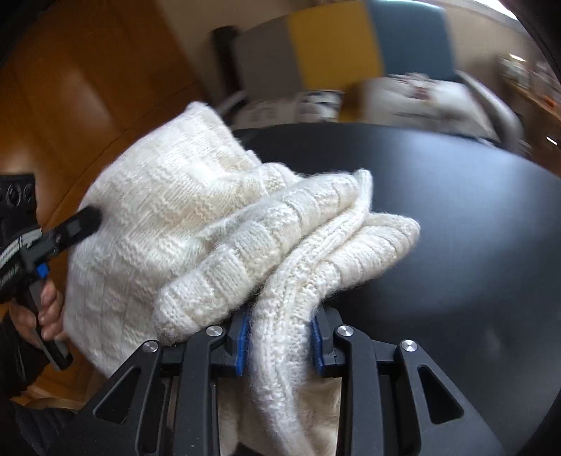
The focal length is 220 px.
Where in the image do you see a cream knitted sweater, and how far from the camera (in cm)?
[196,224], 11.5 cm

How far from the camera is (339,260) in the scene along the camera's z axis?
9.9cm

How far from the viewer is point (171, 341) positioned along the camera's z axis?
2.93 inches

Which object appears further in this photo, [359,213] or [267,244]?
[359,213]

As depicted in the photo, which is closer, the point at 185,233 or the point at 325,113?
the point at 185,233

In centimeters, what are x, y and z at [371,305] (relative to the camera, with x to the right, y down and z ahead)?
(7.5, 5.6, 15.8)

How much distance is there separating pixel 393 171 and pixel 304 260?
0.712ft

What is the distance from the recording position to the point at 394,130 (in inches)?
11.55

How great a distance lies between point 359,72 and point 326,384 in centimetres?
105.6

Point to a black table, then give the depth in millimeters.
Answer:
[456,228], 164 millimeters

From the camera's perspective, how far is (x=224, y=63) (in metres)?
0.94

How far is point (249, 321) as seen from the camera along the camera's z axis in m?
0.09

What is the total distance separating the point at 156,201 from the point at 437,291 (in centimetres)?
21.2

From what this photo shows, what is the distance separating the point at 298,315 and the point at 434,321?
0.13 m

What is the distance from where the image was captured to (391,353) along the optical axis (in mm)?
67

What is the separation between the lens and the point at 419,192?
0.21 m

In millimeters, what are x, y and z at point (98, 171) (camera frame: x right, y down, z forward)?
(-986, -356, 845)

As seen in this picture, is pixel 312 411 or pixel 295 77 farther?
pixel 295 77

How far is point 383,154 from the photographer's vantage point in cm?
26.4
